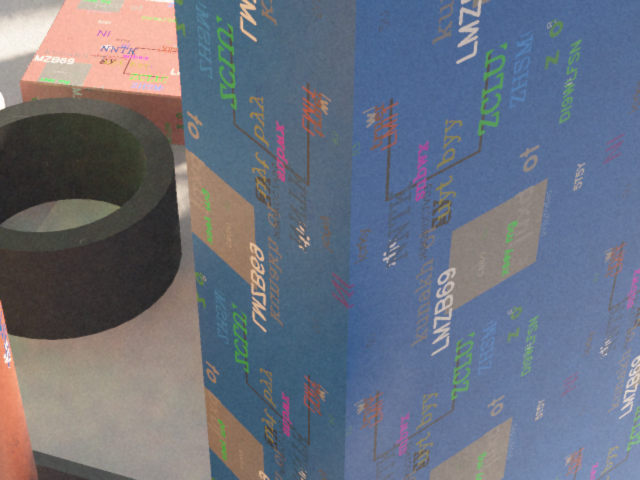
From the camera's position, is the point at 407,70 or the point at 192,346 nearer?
the point at 407,70

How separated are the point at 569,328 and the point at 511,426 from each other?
29mm

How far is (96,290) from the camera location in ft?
1.767

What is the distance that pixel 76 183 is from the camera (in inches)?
23.98

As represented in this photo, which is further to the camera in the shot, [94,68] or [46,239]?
[94,68]

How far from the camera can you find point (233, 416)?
0.329m

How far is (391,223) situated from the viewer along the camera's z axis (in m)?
0.252

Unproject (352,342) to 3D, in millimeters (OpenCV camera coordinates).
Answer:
(6, 20, 266)

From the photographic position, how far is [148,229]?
54.0cm

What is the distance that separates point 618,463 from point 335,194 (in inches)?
7.13

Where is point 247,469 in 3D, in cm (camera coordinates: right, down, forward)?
(-1.8, 5.6, 33.6)

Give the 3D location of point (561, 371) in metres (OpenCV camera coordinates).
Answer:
(0.058, 0.032, 0.333)

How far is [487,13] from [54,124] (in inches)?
14.88

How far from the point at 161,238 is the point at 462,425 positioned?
26.0 cm

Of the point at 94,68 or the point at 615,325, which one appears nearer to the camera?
the point at 615,325

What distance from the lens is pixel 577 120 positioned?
275mm

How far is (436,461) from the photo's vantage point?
31.6cm

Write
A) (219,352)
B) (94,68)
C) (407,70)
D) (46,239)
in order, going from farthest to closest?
(94,68) > (46,239) > (219,352) > (407,70)

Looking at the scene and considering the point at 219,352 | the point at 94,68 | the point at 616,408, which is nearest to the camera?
the point at 219,352

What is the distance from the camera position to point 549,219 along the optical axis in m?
0.289

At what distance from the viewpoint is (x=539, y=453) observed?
13.80 inches

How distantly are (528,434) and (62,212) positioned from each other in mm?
321
